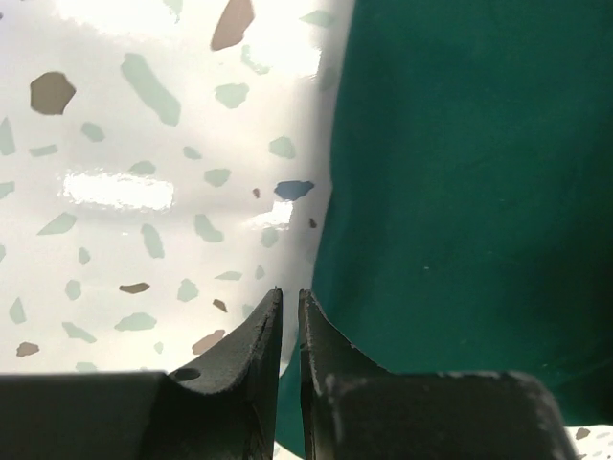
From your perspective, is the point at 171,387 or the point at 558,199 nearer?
the point at 171,387

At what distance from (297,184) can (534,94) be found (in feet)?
0.397

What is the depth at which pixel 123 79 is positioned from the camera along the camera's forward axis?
15.4 centimetres

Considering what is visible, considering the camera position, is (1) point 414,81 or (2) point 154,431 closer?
(2) point 154,431

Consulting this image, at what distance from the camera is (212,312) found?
208 mm

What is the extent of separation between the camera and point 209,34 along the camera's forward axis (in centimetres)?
15.4

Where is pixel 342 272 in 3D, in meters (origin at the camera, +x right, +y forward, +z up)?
(0.015, 0.190, -0.020)

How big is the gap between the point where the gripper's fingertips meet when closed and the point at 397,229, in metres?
0.071

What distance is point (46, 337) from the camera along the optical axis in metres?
0.192

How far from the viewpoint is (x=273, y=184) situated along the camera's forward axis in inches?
7.34

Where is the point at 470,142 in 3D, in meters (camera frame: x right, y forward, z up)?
(0.077, 0.180, 0.044)

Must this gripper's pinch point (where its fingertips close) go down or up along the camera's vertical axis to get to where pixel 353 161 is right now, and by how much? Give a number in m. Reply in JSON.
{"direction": "up", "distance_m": 0.058}

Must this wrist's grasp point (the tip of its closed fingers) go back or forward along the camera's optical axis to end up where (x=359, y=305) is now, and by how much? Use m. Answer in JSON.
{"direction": "forward", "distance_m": 0.046}

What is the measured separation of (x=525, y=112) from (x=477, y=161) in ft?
0.102

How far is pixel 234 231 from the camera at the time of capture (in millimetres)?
192

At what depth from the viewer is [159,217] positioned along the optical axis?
180 millimetres

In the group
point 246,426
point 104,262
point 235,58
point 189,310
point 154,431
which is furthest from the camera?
point 189,310

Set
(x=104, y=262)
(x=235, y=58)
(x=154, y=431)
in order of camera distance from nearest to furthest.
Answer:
1. (x=154, y=431)
2. (x=235, y=58)
3. (x=104, y=262)

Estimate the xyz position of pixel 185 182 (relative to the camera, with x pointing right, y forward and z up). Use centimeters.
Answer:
(-6.0, 17.7, 2.4)

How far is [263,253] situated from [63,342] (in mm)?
116

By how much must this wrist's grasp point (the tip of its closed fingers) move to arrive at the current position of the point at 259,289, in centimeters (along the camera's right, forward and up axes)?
(-2.2, 6.1, -0.7)

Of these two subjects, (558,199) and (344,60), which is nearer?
(344,60)

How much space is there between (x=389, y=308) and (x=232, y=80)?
13.6 centimetres

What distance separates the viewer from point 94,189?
0.168 m

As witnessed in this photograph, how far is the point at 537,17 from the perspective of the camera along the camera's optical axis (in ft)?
0.531

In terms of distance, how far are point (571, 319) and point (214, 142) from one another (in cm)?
23.1

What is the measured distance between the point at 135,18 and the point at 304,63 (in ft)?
0.230
